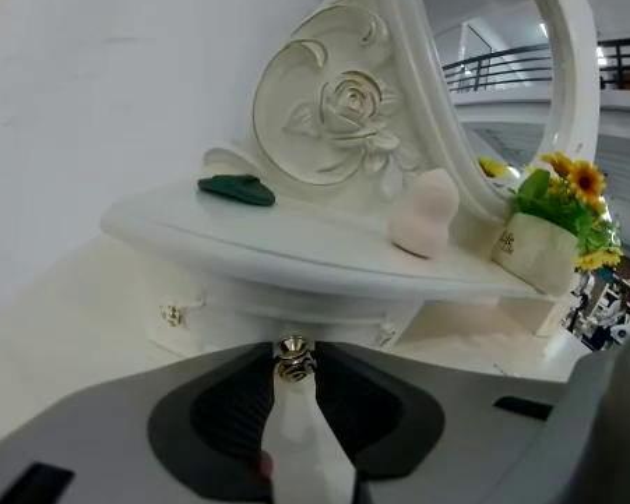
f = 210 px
Looking through the camera, the surface at (x=344, y=80) is about 149 millimetres away.
Looking through the camera, the surface at (x=289, y=219) is about 121 millimetres away.
Weighing the surface at (x=239, y=236) against the surface at (x=274, y=63) for camera distance, the nearer is the surface at (x=239, y=236).
Straight-line distance, the surface at (x=239, y=236) to the surface at (x=240, y=133): 132 millimetres.
The distance between the camera and the surface at (x=151, y=85) comes out to 165 millimetres.
